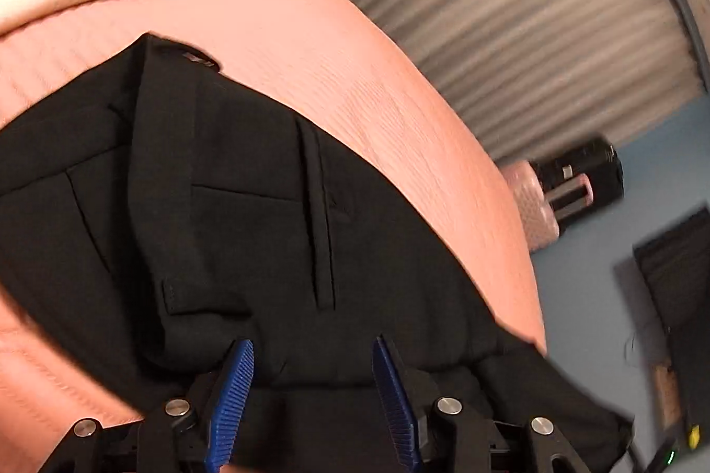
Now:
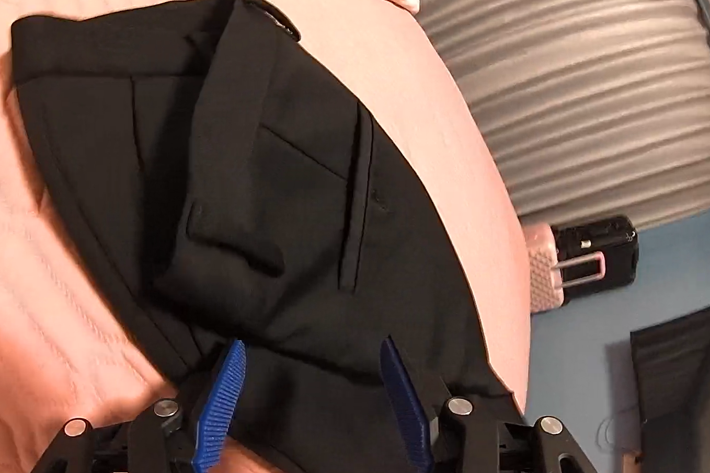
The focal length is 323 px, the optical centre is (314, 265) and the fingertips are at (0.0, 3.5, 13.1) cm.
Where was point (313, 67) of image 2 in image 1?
[239, 94]
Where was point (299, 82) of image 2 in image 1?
[228, 116]
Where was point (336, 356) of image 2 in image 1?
[329, 374]
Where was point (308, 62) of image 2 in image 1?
[233, 91]
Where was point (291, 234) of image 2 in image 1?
[256, 275]
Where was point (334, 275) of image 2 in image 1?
[311, 297]
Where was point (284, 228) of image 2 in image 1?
[251, 269]
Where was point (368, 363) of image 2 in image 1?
[362, 370]
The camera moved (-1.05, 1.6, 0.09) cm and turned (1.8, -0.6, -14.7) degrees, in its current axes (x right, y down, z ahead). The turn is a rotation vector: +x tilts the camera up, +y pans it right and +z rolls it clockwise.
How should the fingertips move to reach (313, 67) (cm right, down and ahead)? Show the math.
Match in image 1: (239, 94)
Lens distortion: too large to triangulate
Depth by eye ≈ 16.7 cm
Right of the camera ≈ 0.0 cm
Down from the camera ≈ -11.9 cm
From the fingertips = (right, down, depth) − fingertips = (0.0, -11.9, 16.7) − (0.0, 3.5, 13.1) = (0.0, -15.4, 3.6) cm
Between the fingers? no
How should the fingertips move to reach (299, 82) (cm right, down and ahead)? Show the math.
Match in image 1: (228, 116)
Lens distortion: too large to triangulate
Depth by eye ≈ 15.6 cm
Right of the camera ≈ -0.8 cm
Down from the camera ≈ -10.0 cm
From the fingertips = (right, down, depth) − fingertips = (-0.8, -10.0, 15.6) − (0.0, 3.5, 13.1) = (-0.8, -13.5, 2.5) cm
Between the fingers? no
